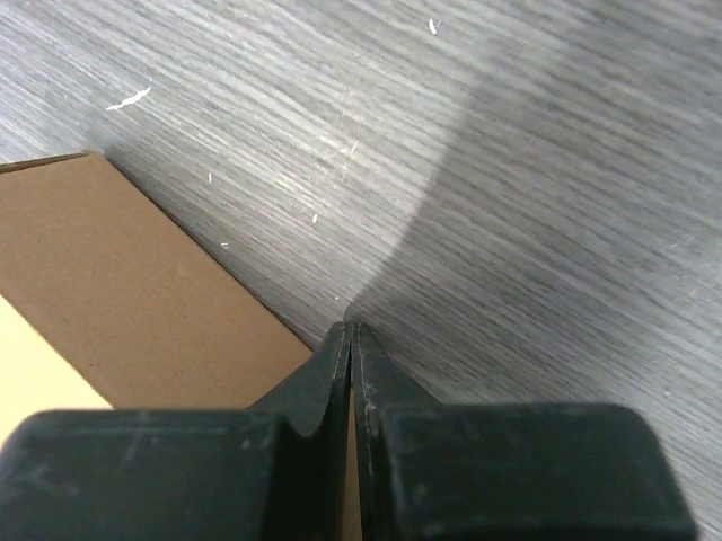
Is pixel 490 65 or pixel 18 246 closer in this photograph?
pixel 490 65

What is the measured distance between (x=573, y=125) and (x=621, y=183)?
0.017 meters

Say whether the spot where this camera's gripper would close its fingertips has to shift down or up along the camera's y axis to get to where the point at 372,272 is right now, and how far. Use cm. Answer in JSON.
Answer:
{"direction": "up", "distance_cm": 1.9}

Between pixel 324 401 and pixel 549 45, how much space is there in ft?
0.291

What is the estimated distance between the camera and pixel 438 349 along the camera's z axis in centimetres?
14.0

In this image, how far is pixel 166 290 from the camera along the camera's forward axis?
0.146 meters

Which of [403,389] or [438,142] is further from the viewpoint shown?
[438,142]

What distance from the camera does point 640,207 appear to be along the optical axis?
0.100 meters

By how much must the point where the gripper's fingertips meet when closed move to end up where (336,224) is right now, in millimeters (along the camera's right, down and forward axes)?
(-4, -34, -11)

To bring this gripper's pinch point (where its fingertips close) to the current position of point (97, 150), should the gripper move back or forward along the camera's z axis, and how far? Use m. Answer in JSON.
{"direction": "forward", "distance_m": 0.025}

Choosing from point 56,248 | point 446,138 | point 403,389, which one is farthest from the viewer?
point 56,248

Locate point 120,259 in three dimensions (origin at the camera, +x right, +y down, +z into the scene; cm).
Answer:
(-7.7, -0.5, 14.4)

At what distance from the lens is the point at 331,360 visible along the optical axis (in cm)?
10.7

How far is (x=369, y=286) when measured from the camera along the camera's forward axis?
14.2cm

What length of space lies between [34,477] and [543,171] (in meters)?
0.108

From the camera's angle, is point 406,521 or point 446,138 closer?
point 406,521

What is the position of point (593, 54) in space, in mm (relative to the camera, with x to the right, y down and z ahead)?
(50, -47, 92)

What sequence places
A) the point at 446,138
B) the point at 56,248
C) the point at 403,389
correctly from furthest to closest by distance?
1. the point at 56,248
2. the point at 446,138
3. the point at 403,389

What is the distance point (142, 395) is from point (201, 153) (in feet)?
0.266

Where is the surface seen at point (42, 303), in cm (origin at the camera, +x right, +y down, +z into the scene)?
(-8.6, 0.8, 12.0)

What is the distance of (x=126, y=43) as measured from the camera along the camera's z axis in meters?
0.147

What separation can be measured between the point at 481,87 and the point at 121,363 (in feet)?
0.388

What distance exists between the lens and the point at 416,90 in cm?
11.2

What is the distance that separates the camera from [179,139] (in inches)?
6.03

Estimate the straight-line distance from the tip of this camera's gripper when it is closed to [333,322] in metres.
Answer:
0.008

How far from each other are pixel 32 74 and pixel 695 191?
0.225 metres

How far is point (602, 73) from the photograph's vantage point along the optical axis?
0.305 ft
